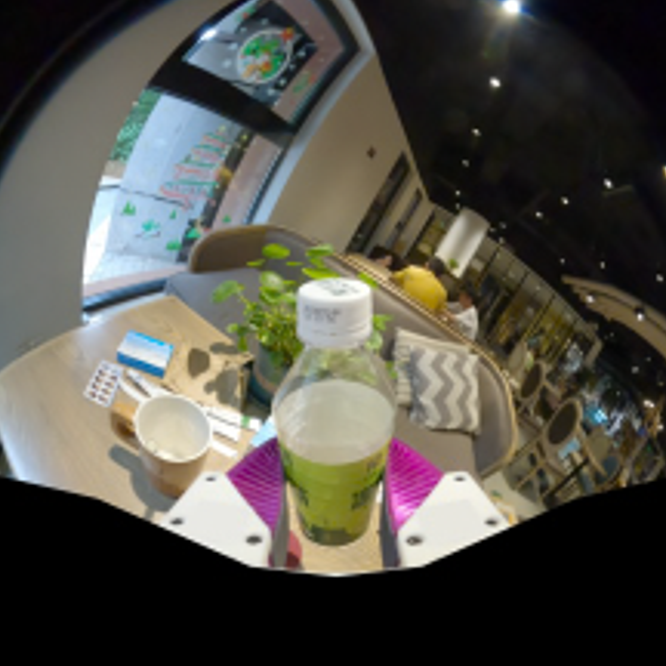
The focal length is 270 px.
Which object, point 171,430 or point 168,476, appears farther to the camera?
point 171,430

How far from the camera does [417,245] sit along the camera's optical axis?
17.704 feet

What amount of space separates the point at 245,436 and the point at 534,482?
11.178 feet

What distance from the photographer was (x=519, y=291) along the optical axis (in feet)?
15.42

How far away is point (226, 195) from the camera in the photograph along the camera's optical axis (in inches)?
51.85

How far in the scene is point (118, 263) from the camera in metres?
0.91

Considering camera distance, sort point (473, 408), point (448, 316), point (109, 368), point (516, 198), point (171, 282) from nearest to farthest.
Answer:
point (109, 368) < point (171, 282) < point (473, 408) < point (448, 316) < point (516, 198)

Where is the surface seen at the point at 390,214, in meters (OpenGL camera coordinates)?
(0.972, 2.037, -4.240)

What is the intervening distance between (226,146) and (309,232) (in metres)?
1.30

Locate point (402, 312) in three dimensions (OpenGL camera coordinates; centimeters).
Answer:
(36.7, 10.6, -139.3)

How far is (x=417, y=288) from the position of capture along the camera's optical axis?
6.801ft

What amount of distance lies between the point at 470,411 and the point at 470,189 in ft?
13.86

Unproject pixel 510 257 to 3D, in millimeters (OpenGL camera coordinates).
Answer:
(3762, 1606, -4650)

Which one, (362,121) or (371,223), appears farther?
(371,223)

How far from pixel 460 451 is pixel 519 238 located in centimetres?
501.2

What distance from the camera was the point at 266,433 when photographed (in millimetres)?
397

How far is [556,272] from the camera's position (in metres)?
4.02

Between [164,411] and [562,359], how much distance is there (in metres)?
6.06

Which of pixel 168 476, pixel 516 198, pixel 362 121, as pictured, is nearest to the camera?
pixel 168 476

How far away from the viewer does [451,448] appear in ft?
3.44

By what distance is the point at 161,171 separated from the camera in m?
0.82

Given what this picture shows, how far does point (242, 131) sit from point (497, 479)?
3453 millimetres

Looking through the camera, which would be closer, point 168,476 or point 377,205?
point 168,476
